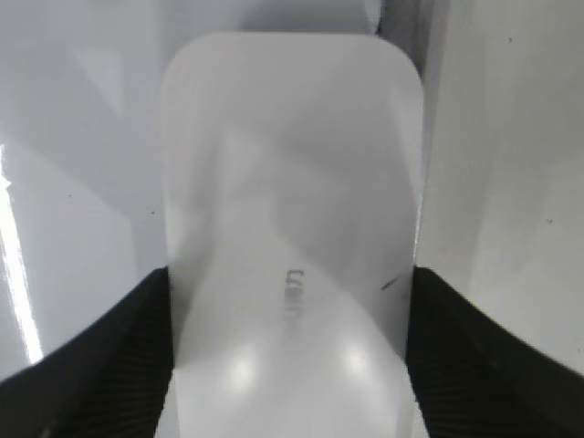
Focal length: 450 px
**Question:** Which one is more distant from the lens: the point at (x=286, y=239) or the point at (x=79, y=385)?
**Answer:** The point at (x=286, y=239)

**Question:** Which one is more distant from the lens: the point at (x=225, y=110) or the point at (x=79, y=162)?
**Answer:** The point at (x=79, y=162)

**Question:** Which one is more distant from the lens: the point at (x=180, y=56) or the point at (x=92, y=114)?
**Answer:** The point at (x=92, y=114)

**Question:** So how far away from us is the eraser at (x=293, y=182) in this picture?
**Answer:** Around 10.3 cm

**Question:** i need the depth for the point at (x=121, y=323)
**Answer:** Around 8.9 cm

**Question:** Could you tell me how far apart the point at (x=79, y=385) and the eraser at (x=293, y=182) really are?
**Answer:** Around 5.7 cm

